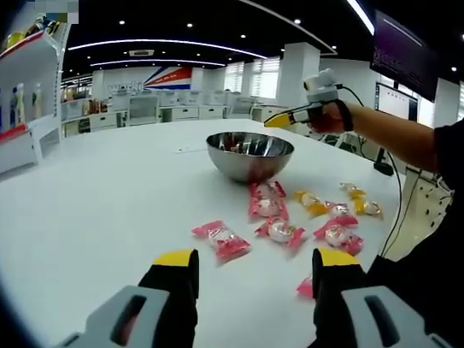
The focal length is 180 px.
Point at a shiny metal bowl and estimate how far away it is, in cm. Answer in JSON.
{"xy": [249, 157], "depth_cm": 32.0}
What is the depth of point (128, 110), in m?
1.759
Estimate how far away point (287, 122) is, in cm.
38.6
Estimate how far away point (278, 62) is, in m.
5.042
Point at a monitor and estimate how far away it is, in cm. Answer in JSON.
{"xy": [393, 102], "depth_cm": 77.1}
